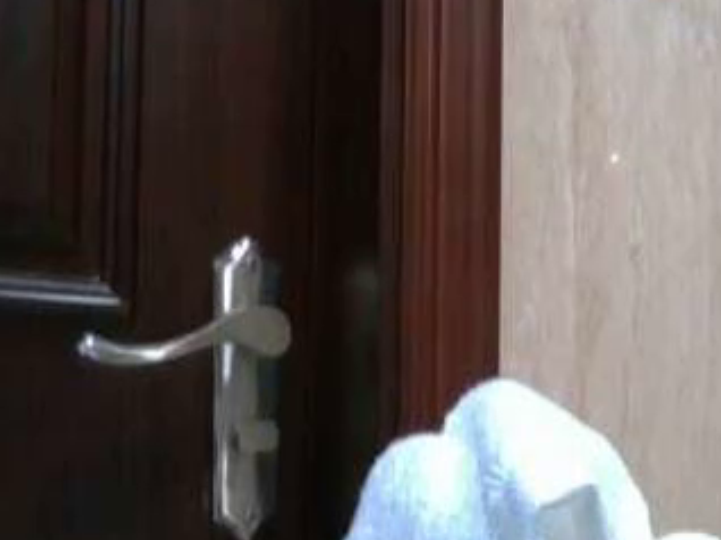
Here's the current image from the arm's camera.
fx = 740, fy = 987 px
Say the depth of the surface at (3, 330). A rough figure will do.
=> Looks like 0.48 m.
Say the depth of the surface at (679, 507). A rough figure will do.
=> Looks like 0.57 m.
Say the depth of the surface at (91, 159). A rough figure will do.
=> Looks like 0.51 m.
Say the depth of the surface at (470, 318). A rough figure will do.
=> Looks like 0.48 m.
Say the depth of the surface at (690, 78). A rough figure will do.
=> Looks like 0.61 m.
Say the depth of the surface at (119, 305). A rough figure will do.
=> Looks like 0.50 m.
